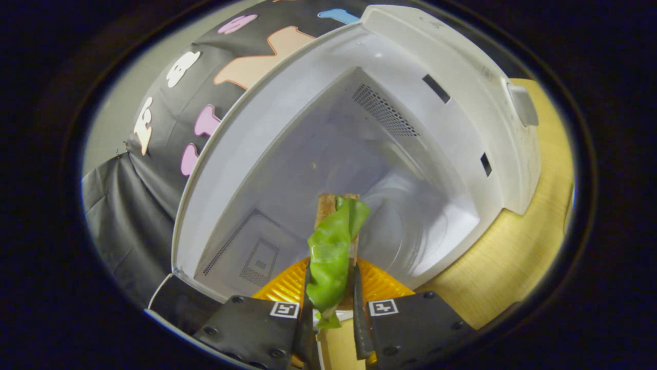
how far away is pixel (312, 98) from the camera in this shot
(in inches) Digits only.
2.8
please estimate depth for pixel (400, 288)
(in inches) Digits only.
3.0
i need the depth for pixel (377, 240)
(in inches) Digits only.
8.2
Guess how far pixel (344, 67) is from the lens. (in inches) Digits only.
2.5
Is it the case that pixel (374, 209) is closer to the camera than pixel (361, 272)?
no
